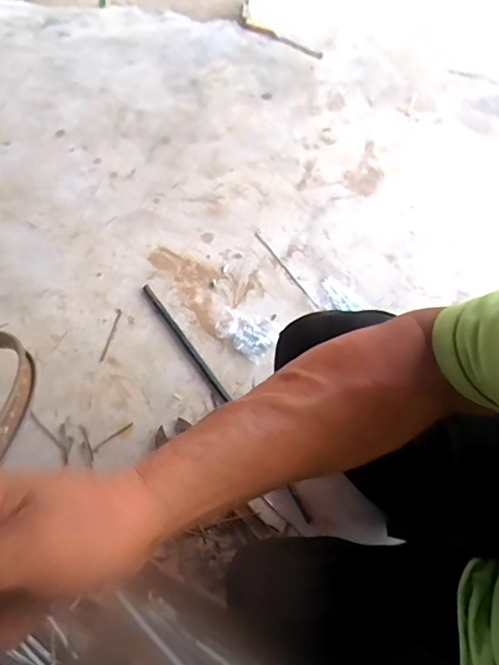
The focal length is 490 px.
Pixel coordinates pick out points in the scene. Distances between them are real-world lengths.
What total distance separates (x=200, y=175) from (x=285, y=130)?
0.25 metres

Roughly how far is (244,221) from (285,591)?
773 millimetres

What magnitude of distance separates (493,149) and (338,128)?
37.5cm

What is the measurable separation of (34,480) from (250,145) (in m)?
1.13

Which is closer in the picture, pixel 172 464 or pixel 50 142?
pixel 172 464

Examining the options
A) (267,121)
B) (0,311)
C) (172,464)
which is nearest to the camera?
(172,464)

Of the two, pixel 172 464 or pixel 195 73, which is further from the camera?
pixel 195 73

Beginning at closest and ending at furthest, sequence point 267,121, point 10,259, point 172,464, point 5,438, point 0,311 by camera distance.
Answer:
point 172,464 < point 5,438 < point 0,311 < point 10,259 < point 267,121

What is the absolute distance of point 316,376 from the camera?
32.7 centimetres

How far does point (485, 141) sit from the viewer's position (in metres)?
1.17

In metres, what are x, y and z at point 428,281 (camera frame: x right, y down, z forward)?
(0.377, -0.108, 1.029)

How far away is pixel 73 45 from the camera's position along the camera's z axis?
1.43 m

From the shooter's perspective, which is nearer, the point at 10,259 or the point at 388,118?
the point at 10,259

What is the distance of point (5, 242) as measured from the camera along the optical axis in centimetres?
110.1

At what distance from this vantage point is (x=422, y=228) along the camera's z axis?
106.9cm

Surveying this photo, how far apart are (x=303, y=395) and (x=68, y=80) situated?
142.6 centimetres

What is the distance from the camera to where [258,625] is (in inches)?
23.93

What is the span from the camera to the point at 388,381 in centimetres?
33.7

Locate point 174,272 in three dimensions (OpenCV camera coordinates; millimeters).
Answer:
(-160, -128, 1039)

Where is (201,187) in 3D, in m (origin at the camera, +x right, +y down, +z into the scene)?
(-0.115, -0.349, 1.169)

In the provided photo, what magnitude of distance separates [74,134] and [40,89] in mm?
215

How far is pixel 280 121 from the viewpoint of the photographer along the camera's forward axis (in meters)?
1.27

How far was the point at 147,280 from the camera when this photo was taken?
1032 millimetres
